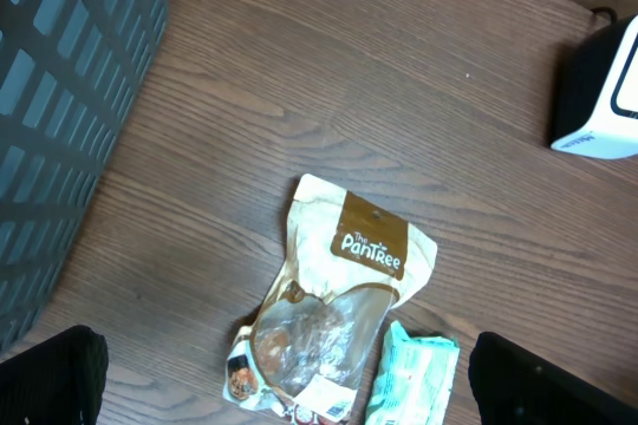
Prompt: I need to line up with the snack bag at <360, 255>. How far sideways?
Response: 2.6 inches to the right.

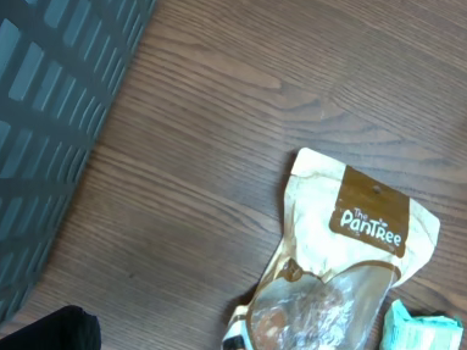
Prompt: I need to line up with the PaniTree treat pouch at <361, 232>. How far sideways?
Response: 2.5 inches to the right.

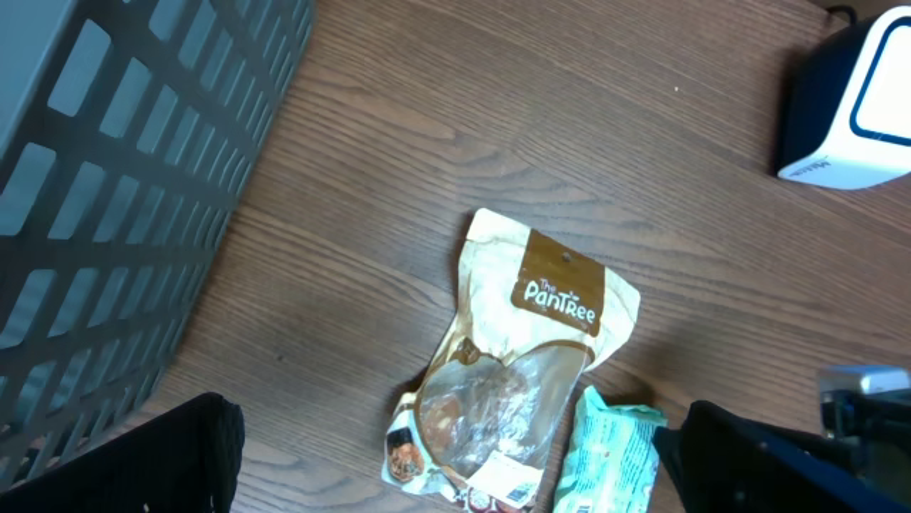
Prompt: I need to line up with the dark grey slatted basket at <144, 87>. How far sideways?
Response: 4.4 inches to the left.

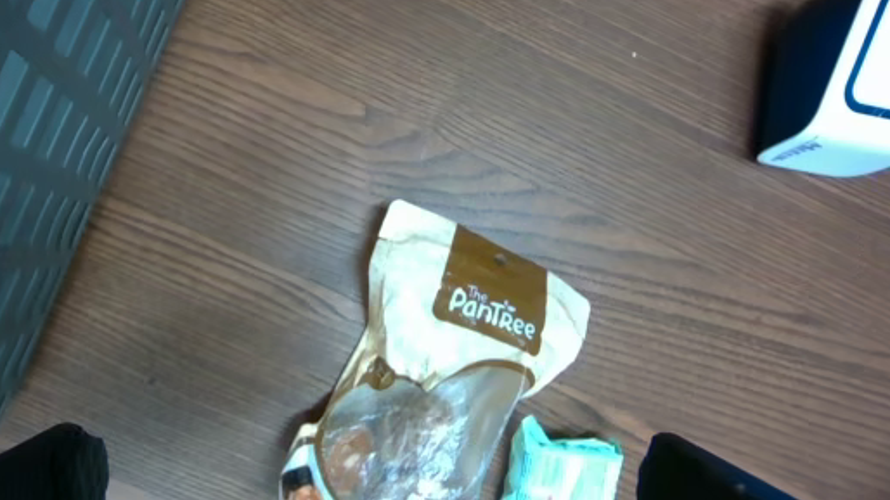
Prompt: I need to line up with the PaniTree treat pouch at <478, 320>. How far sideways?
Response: 2.5 inches to the right.

